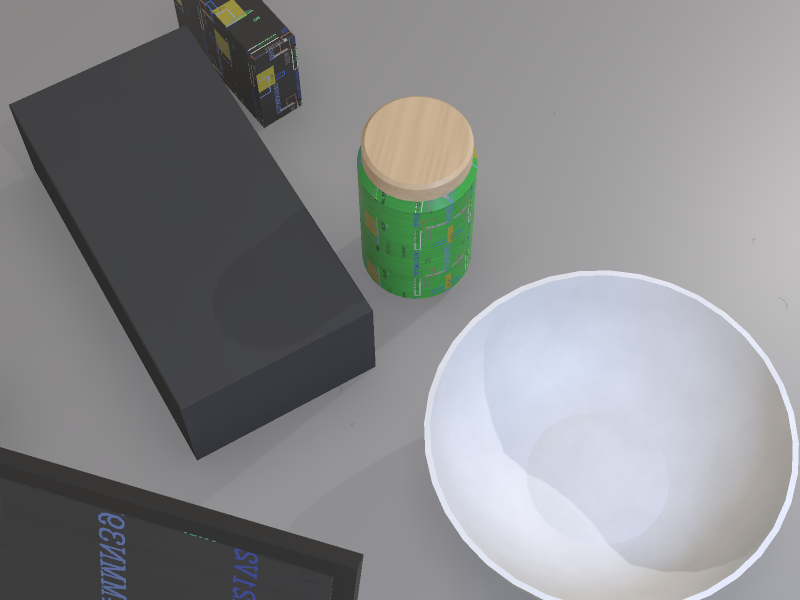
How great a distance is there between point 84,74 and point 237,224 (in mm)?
136

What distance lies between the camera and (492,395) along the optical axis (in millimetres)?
810

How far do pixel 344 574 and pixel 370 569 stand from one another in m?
0.218

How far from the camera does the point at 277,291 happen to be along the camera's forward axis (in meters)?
0.788

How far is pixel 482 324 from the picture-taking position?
78.8 centimetres

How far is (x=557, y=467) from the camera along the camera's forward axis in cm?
80.9

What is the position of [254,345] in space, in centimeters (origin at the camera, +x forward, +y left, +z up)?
(77.3, 7.5, -2.3)

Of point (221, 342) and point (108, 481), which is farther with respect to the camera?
point (221, 342)

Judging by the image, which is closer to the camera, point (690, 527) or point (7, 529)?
point (7, 529)

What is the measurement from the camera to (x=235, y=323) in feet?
2.556

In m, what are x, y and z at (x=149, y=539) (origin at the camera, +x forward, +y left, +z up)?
(0.592, 0.099, -0.094)

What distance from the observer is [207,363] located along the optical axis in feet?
2.520

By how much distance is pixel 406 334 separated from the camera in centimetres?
85.2

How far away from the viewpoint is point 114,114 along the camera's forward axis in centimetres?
84.2

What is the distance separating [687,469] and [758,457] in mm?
43

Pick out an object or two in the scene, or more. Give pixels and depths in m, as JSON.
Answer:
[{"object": "box", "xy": [247, 53], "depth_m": 0.863}]

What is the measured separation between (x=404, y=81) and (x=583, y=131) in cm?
11.6
